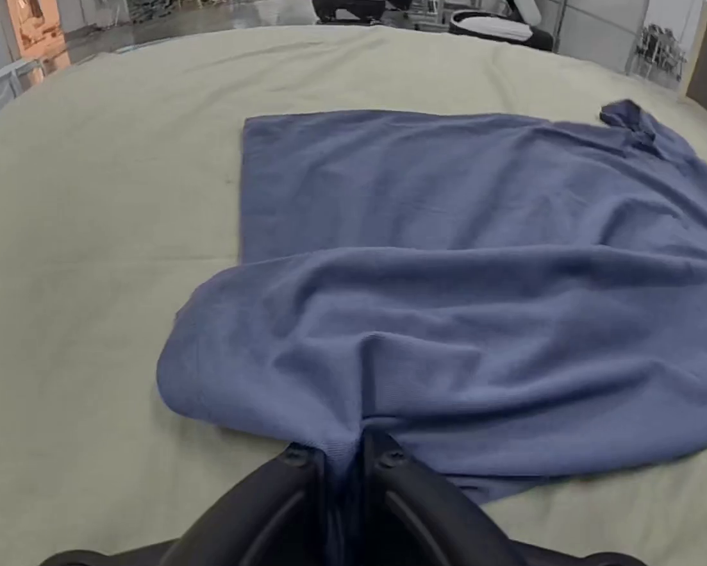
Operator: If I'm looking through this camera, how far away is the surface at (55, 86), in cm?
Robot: approx. 50 cm
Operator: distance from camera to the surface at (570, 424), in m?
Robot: approx. 0.14 m
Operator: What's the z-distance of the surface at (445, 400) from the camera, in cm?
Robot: approx. 14 cm
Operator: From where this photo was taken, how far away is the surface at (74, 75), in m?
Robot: approx. 0.53 m
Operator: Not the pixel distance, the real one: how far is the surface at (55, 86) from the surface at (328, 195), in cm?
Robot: approx. 74 cm
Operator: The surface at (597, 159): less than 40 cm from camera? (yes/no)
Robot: yes
